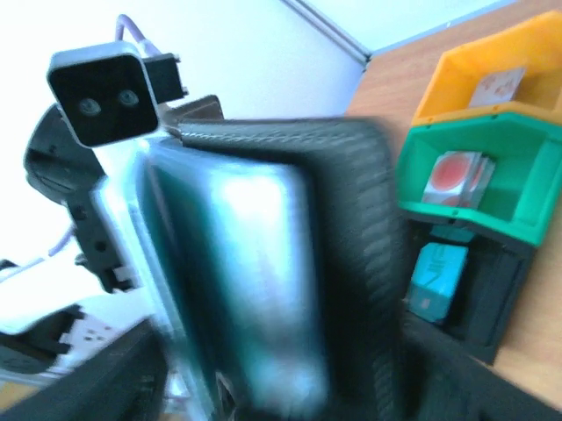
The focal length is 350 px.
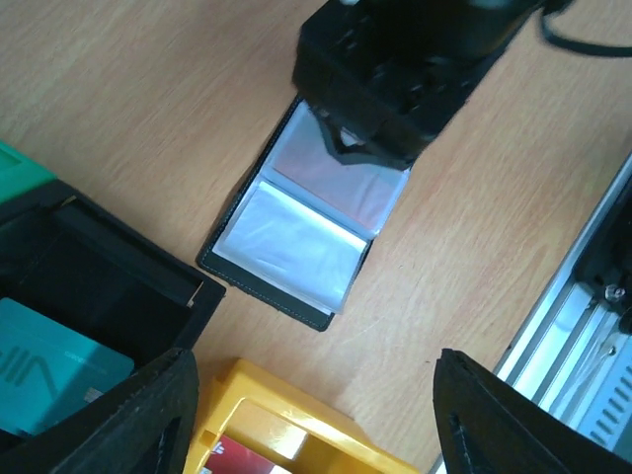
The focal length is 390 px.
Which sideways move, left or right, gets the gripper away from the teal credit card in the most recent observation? right
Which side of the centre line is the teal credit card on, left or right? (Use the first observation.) right
